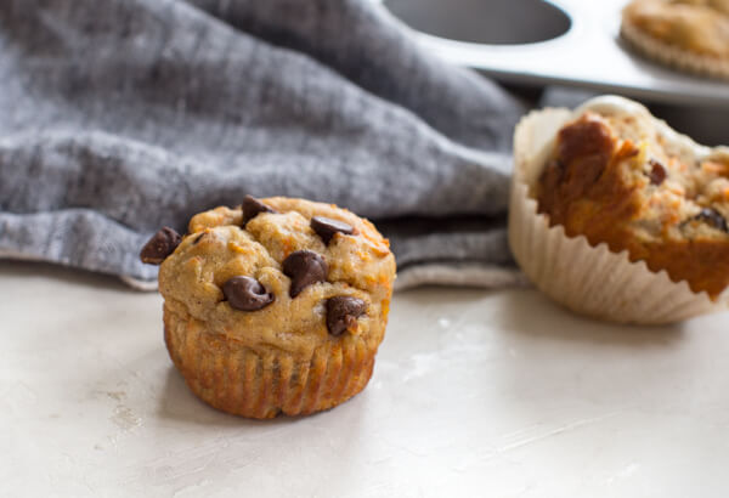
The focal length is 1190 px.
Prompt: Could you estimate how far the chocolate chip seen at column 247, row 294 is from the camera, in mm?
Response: 305

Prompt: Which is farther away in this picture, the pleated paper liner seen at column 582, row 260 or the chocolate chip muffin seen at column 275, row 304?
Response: pleated paper liner

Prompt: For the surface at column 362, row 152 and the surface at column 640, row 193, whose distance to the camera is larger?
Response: surface at column 362, row 152

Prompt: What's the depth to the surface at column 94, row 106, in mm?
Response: 422

